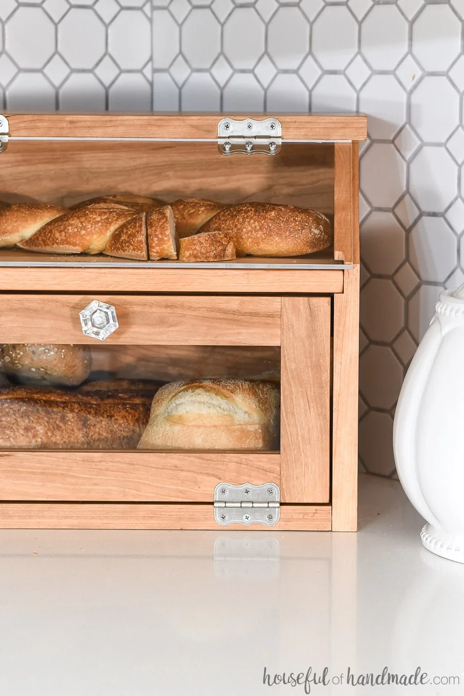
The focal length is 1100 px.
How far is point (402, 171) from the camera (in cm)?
116.2
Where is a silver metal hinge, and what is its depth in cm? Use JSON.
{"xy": [247, 504], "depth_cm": 104.1}
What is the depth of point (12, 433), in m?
1.052
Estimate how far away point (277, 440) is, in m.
1.041
